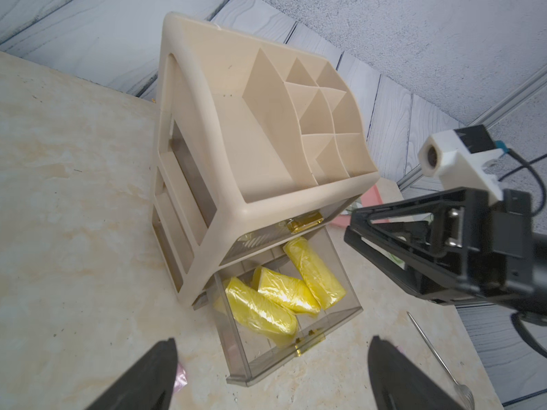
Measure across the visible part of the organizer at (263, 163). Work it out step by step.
Actual size ≈ 25.5 cm
Opposite edges: (152, 158), (378, 175)
Apparent size = √((378 - 152)² + (175 - 158)²) = 227 px
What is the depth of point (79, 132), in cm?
40.1
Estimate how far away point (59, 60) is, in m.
0.45
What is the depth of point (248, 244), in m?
0.22
